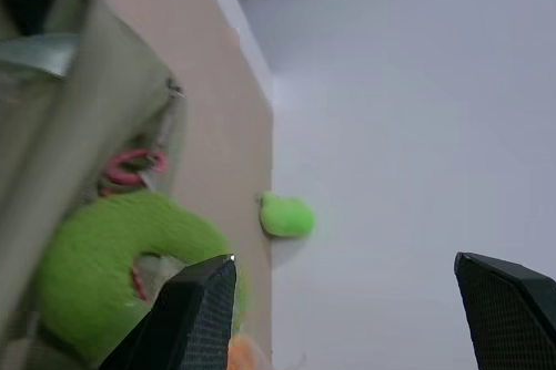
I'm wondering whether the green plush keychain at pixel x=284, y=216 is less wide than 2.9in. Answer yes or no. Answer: no
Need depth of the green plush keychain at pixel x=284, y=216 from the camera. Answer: I'd say 0.731m.
